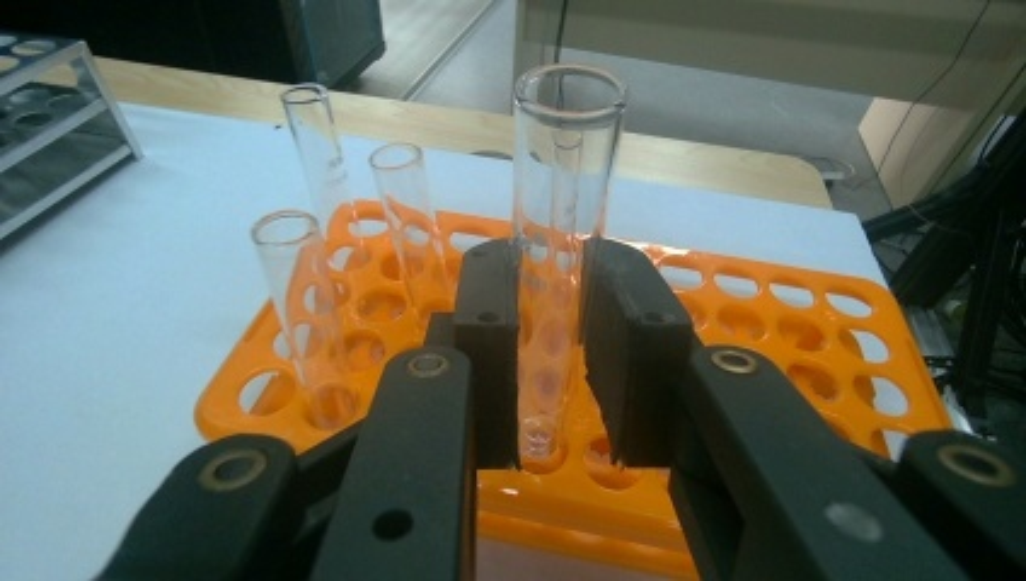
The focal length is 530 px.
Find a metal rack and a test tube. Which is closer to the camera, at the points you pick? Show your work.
Metal rack: pixel (66, 134), depth ≈ 30.6 cm
Test tube: pixel (286, 236), depth ≈ 12.9 cm
Compare the depths: 12.9 < 30.6
Answer: test tube
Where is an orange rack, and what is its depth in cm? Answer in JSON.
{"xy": [816, 320], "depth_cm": 20.1}
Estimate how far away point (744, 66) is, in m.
1.30
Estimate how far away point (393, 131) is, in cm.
42.1
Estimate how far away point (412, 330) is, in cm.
19.0
